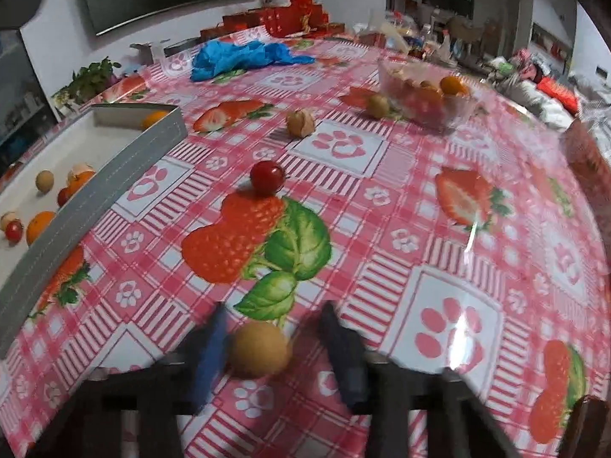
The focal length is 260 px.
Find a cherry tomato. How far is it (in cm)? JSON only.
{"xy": [267, 177], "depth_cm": 16.9}
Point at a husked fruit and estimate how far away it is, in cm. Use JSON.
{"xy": [300, 123], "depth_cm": 20.6}
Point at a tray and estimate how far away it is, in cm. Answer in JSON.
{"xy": [80, 225], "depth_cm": 16.9}
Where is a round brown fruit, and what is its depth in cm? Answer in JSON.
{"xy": [260, 354], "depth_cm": 10.3}
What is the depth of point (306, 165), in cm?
19.8
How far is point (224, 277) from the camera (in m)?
0.146
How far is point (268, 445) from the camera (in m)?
0.092
